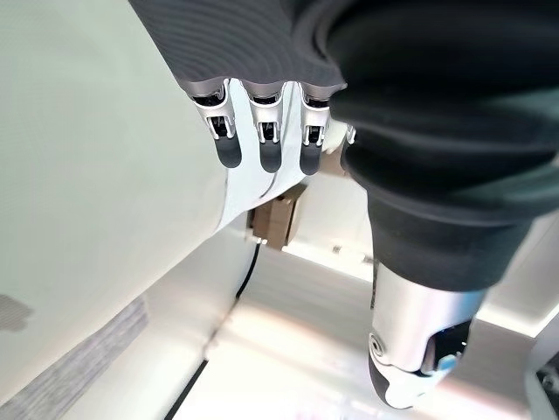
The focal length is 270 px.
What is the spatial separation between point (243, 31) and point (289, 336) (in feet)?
8.477

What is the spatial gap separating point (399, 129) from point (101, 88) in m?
0.354

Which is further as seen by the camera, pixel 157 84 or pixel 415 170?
pixel 157 84

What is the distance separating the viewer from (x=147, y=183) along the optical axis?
1.289 feet

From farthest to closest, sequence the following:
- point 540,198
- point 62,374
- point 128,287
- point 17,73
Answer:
1. point 62,374
2. point 128,287
3. point 17,73
4. point 540,198

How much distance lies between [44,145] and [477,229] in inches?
13.84

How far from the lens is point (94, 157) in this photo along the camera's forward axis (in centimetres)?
30.8

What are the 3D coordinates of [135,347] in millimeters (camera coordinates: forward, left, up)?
(1322, 748, -587)

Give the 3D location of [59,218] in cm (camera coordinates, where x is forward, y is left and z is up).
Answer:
(29.6, 25.2, 1.0)

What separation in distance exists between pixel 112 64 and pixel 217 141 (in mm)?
247

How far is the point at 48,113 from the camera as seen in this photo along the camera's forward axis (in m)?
0.253

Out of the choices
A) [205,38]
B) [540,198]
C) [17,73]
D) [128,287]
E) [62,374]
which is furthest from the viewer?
[62,374]

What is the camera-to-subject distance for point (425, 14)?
0.130 ft

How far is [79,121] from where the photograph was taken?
0.281 meters

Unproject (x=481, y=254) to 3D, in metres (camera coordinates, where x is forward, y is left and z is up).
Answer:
(0.055, -0.039, -0.005)

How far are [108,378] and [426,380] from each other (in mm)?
1512

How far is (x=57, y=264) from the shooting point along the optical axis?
31.3 cm

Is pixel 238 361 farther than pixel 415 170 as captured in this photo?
Yes

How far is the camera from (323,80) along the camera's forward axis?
0.258 feet

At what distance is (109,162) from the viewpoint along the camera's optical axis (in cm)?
32.7

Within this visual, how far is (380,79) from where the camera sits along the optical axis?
0.050m

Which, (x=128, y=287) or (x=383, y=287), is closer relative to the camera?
(x=383, y=287)

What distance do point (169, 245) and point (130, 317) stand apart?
0.919 meters
